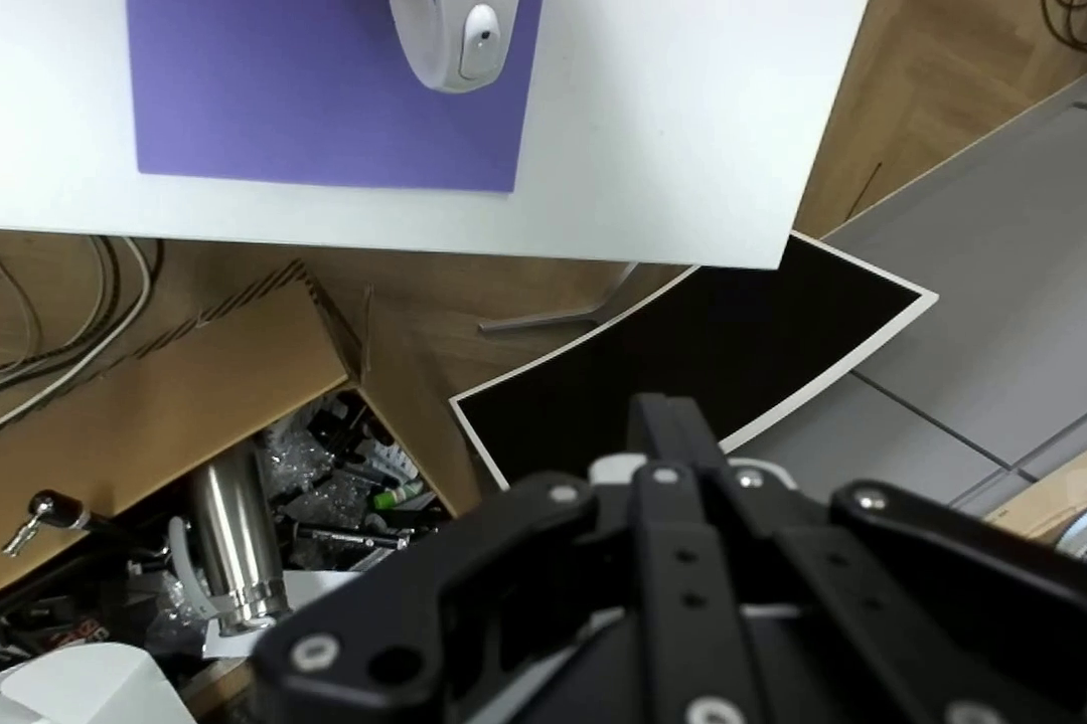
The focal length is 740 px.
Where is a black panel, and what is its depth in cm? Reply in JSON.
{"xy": [651, 352], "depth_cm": 135.3}
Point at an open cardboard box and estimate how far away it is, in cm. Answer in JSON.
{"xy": [167, 391], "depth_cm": 95.8}
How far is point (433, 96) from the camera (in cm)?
51.7
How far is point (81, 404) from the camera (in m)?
1.008
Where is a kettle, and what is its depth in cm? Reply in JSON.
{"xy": [440, 45], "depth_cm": 35.6}
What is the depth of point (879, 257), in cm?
154.0
